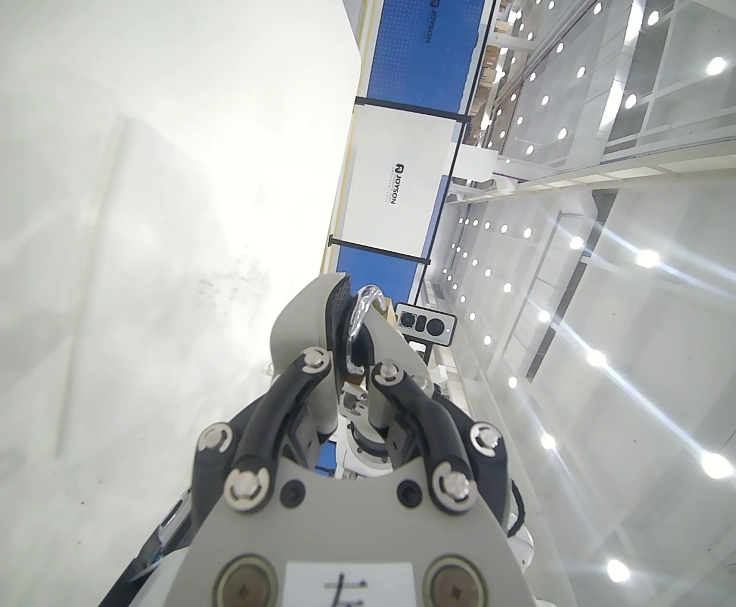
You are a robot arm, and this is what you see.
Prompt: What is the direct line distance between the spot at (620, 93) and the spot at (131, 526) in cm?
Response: 603.7cm

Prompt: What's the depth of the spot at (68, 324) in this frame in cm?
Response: 13.3cm

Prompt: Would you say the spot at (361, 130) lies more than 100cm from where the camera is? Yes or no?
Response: yes

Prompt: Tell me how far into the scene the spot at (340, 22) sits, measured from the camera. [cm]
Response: 34.5cm

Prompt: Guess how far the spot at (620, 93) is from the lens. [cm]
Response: 349.1cm

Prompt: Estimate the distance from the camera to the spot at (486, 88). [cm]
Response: 543.4cm

